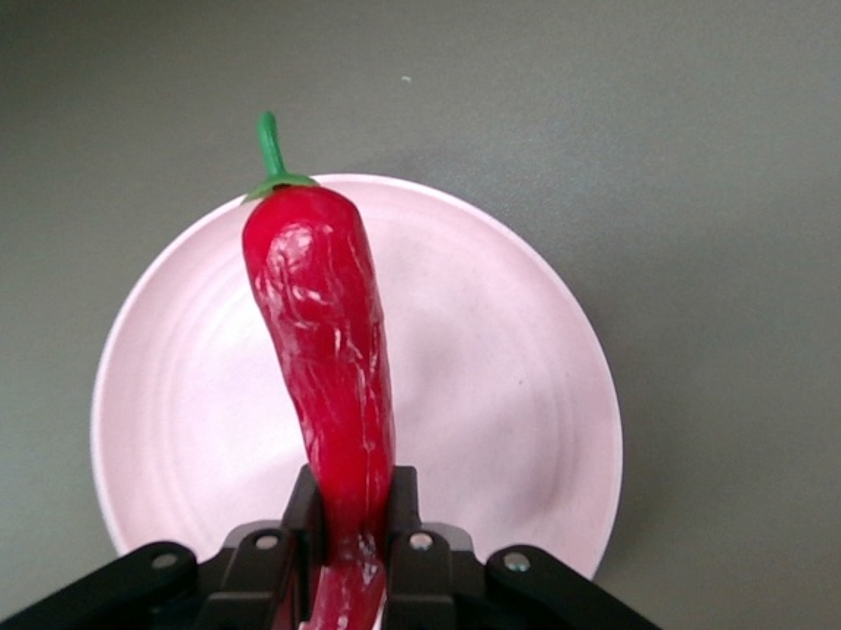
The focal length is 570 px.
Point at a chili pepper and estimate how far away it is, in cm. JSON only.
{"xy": [323, 352], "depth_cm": 12.7}
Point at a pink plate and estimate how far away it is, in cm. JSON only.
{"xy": [535, 425], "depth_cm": 21.5}
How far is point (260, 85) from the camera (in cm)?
23.6
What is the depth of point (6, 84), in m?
0.25
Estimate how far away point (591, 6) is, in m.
0.22
